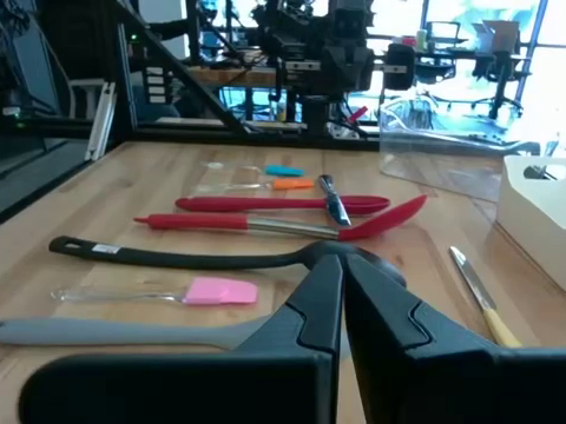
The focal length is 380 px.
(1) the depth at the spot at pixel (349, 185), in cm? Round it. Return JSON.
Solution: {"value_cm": 57}
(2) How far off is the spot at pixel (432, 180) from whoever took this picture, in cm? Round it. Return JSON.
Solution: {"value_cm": 59}
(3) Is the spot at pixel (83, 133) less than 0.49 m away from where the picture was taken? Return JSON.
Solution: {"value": false}
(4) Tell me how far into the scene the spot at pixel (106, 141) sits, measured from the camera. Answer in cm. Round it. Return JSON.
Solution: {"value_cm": 72}
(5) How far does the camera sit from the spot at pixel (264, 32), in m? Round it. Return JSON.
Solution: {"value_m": 0.62}
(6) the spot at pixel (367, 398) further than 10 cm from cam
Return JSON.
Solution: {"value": false}
